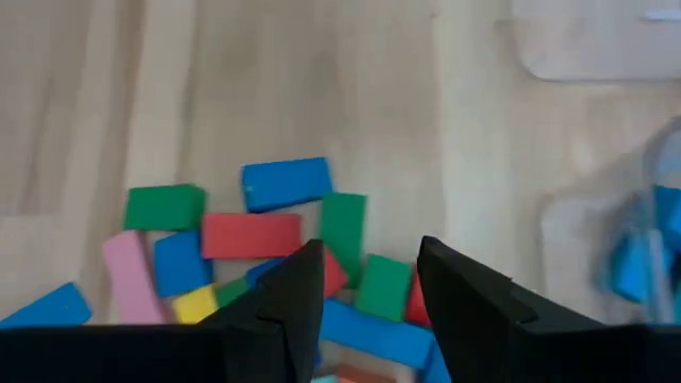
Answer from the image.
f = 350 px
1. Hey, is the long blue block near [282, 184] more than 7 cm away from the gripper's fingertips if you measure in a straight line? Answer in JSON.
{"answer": true}
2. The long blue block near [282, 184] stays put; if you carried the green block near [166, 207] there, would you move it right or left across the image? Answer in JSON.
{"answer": "right"}
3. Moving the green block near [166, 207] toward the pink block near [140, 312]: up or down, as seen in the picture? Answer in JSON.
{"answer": "down"}
